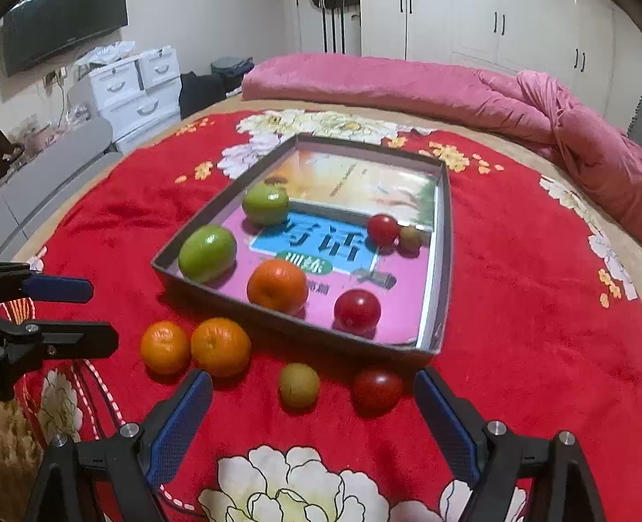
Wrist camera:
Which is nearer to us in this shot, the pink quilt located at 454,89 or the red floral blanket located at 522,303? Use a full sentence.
Looking at the pink quilt located at 454,89 and the red floral blanket located at 522,303, the camera sits closer to the red floral blanket.
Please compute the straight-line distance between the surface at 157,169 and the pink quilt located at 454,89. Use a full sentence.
Measured point to point, the surface at 157,169 and the pink quilt located at 454,89 are 72.4 cm apart.
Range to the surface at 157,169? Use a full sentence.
In camera coordinates, the surface at 157,169 has a depth of 39.0 cm.
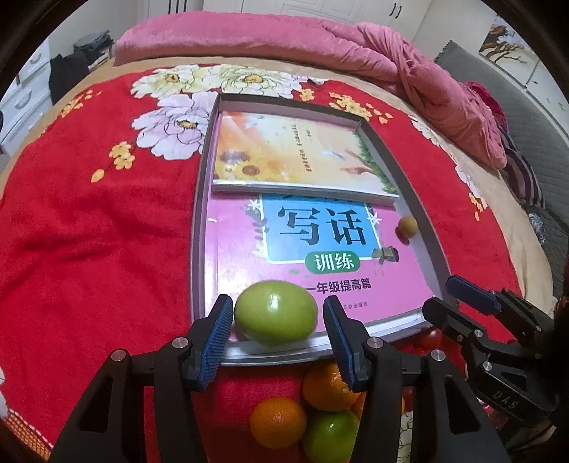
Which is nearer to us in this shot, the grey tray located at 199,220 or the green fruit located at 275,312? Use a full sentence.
Looking at the grey tray located at 199,220 and the green fruit located at 275,312, the camera sits closer to the green fruit.
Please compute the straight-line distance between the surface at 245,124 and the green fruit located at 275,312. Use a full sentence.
Measured point to point, the surface at 245,124 and the green fruit located at 275,312 are 22.6 cm apart.
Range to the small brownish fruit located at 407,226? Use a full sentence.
In camera coordinates, the small brownish fruit located at 407,226 has a depth of 20.7 cm.
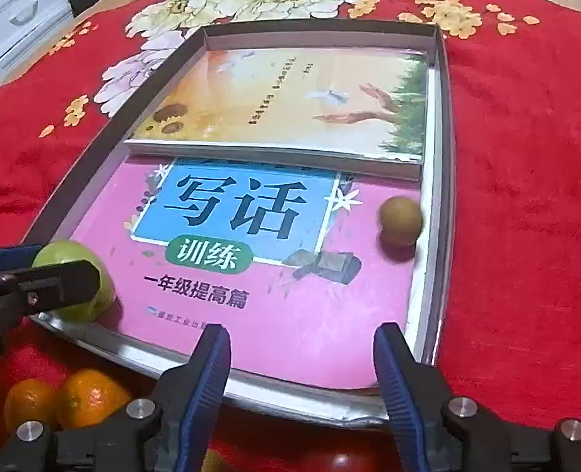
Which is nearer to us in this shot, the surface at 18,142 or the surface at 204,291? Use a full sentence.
Looking at the surface at 18,142 and the surface at 204,291, the camera sits closer to the surface at 204,291.
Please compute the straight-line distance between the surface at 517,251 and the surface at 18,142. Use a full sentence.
Measured point to point, the surface at 517,251 and the surface at 18,142 are 43.4 cm apart.
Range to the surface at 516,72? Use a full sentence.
In camera coordinates, the surface at 516,72 has a depth of 24.7 cm.
